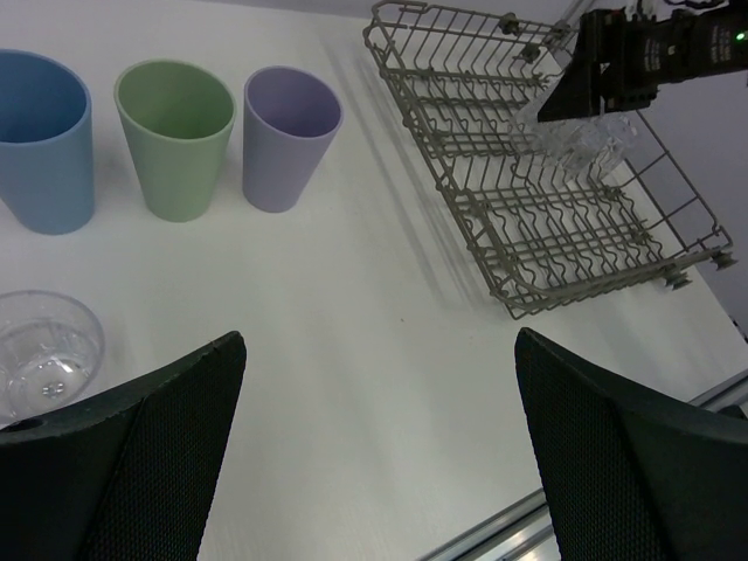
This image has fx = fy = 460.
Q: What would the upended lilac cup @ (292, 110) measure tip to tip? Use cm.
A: Looks like 14 cm.
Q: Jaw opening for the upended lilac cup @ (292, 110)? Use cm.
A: About 8 cm, judging by the image.
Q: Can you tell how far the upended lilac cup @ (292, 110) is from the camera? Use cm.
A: That's 44 cm.
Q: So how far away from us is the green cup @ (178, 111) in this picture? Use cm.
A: It's 40 cm away.
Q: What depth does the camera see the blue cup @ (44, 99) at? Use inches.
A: Looks like 14 in.
